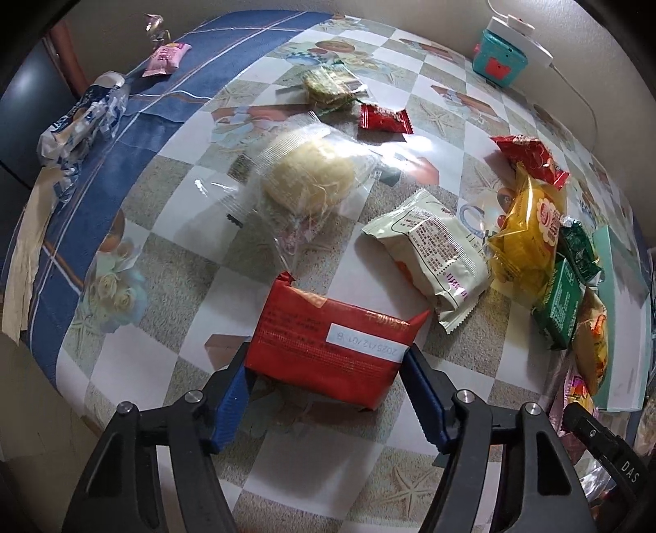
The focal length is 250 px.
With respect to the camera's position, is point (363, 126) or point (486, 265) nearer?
point (486, 265)

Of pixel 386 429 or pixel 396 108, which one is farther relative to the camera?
pixel 396 108

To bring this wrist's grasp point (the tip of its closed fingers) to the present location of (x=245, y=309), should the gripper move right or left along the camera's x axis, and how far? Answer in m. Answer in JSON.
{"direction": "left", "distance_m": 0.046}

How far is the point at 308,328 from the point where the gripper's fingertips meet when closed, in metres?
0.033

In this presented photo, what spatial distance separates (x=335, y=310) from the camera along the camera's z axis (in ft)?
0.340

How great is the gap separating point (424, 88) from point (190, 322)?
0.323m

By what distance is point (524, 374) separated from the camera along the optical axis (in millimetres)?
141

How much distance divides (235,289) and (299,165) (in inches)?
3.10

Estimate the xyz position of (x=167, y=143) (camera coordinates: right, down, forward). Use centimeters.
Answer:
(-14.2, -12.3, 16.6)

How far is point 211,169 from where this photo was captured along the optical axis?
0.529 ft

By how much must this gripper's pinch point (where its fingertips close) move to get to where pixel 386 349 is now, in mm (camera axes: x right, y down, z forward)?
(25, -7, -31)

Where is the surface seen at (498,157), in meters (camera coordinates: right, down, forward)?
(0.179, -0.130, 0.194)

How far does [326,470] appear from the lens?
0.117 meters

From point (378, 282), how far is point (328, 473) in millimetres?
121

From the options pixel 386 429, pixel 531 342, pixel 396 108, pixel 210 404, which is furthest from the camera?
pixel 396 108

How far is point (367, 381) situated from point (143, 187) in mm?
212

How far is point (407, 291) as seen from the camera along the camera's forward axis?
0.149m

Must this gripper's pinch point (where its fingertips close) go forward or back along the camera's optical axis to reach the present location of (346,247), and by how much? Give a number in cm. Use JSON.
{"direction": "forward", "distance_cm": 2.3}

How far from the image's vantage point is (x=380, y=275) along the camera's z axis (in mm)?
151

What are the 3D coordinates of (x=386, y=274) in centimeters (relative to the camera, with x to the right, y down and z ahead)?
(3.6, -0.5, 15.1)

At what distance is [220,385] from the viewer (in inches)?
3.07

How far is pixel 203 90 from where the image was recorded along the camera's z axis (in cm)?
18.7

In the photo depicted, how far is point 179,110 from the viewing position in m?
0.178

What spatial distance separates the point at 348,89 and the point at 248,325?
7.95 inches

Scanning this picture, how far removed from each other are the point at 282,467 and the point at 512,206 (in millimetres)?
243

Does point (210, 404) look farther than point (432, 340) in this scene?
No

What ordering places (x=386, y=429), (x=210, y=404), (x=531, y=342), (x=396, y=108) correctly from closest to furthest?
(x=210, y=404) < (x=386, y=429) < (x=531, y=342) < (x=396, y=108)
